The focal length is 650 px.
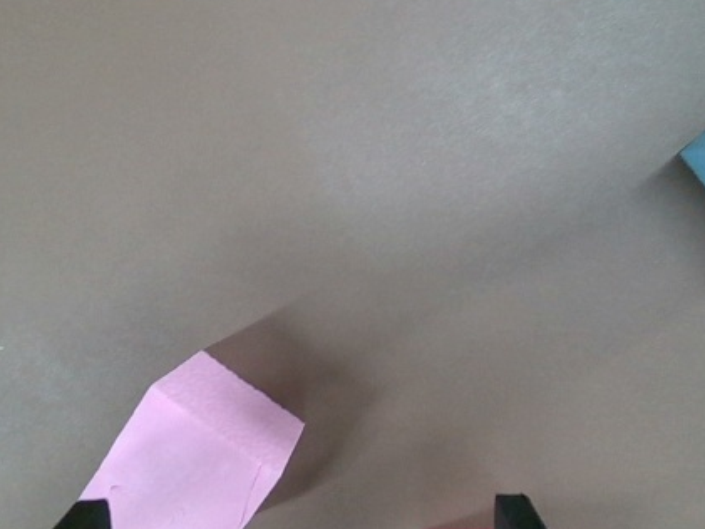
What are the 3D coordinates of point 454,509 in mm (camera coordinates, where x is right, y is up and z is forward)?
(47, -114, 299)

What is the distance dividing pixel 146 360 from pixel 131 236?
5.9 cm

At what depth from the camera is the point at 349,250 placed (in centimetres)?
28.9

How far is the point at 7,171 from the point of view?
11.78 inches

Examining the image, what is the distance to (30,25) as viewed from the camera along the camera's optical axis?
11.45 inches

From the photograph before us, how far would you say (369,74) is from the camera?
280 mm

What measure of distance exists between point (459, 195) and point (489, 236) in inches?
0.89

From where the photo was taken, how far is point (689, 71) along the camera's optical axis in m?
0.27

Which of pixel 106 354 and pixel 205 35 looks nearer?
pixel 205 35

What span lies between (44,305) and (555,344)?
237mm

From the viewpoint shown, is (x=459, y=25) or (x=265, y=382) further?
(x=265, y=382)

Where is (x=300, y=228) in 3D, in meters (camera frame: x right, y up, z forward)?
(-0.023, 0.016, 0.290)

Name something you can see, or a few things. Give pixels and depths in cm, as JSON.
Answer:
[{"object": "pink block", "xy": [196, 467], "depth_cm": 24.5}]

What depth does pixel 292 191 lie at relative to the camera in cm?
28.9

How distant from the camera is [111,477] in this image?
0.25 m

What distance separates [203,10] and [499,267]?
171mm

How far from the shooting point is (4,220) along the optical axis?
0.30 meters
